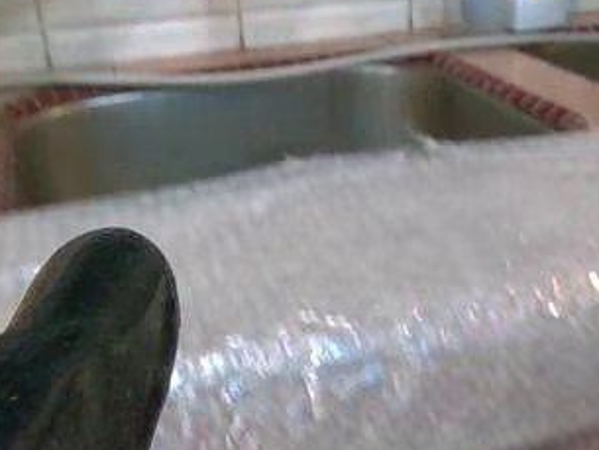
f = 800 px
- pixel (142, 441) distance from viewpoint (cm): 9.0
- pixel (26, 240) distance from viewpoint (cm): 39.4
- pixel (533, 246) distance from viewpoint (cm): 36.1
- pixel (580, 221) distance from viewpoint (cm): 38.2
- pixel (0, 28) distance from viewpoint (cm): 77.9
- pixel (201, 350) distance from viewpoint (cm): 30.4
